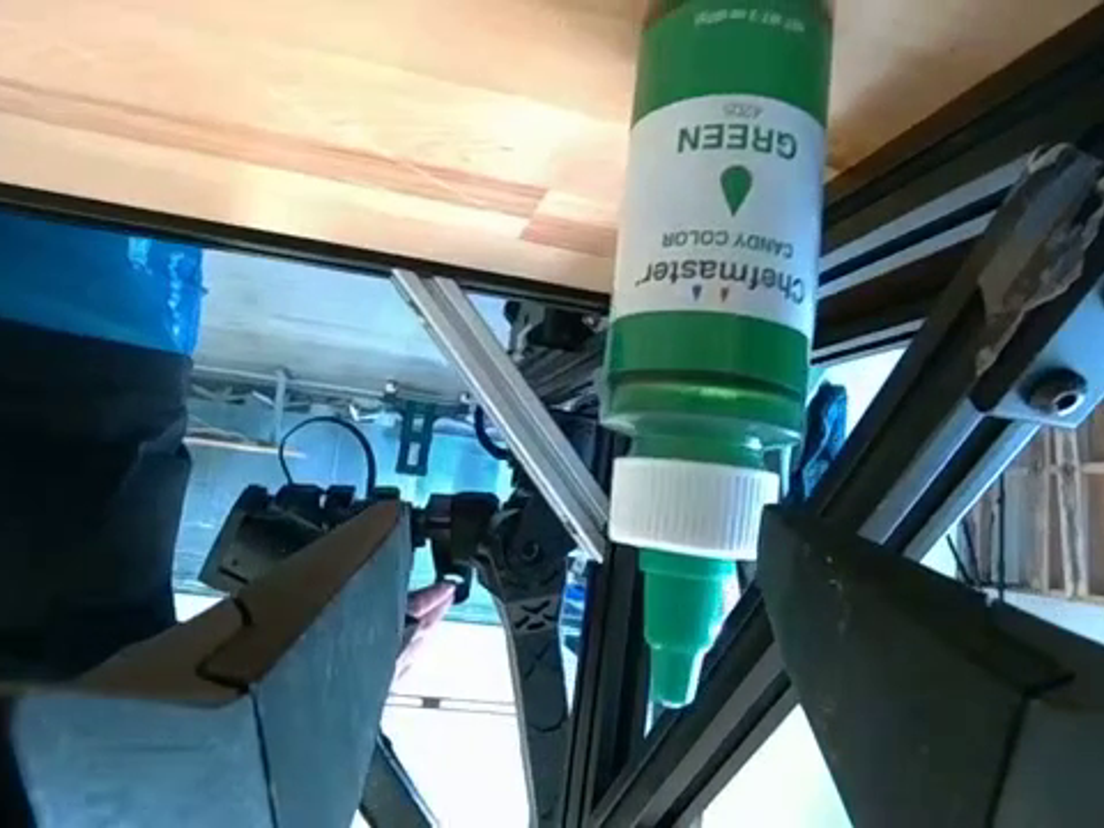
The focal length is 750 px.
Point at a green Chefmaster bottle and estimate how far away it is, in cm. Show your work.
Position in the image: (716, 274)
Edge pixels: (607, 338), (809, 360)
Size in the image = sqrt((809 - 607)**2 + (360 - 338)**2) = 203 px
Actual size ~ 3.3 cm
Distance = focal length * actual size / size in the image = 750 * 3.3 / 203 = 12.2 cm
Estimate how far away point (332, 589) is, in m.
0.076
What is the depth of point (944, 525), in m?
0.154
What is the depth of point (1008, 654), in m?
0.064
